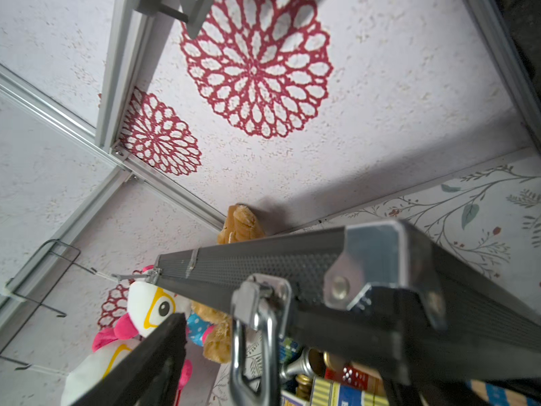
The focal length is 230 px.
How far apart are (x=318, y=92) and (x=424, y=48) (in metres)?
0.124

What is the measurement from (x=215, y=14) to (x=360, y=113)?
0.216 meters

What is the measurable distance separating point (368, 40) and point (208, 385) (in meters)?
0.612

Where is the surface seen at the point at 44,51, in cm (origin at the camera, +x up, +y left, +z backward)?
(23.2, 37.0, -38.5)

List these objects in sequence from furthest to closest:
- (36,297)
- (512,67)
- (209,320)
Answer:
(36,297) > (209,320) > (512,67)

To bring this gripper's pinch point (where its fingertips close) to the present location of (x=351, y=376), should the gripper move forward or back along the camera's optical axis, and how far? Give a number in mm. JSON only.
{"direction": "forward", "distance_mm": 133}

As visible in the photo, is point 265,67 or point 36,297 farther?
point 36,297

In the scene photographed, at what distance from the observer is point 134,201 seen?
1.773 feet

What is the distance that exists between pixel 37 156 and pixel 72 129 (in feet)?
0.252

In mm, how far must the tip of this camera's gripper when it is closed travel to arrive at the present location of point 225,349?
342

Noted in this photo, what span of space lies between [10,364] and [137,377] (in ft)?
1.661

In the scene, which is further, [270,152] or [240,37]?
[270,152]

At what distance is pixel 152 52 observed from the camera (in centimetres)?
33.1

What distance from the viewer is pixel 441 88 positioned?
0.842ft

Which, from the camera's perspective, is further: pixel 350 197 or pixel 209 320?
pixel 350 197

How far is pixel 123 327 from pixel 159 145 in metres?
0.324

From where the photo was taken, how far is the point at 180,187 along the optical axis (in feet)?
1.906

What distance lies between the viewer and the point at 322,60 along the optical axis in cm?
27.4

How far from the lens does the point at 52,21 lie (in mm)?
338

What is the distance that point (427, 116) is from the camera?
284 mm

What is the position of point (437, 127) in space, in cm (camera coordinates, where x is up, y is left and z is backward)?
(9.4, -22.2, -28.9)

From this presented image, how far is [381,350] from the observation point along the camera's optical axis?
0.052m

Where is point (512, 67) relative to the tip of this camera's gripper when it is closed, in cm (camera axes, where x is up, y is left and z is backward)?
(13.6, -16.3, -5.1)

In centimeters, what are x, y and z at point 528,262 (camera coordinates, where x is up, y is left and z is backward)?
(-5.2, -23.9, -20.0)

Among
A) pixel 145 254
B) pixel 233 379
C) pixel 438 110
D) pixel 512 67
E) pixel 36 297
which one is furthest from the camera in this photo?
pixel 145 254

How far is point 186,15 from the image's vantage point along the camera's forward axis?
0.195m

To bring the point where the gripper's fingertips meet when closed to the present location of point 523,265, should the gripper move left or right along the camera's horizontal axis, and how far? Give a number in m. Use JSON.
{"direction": "right", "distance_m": 0.231}
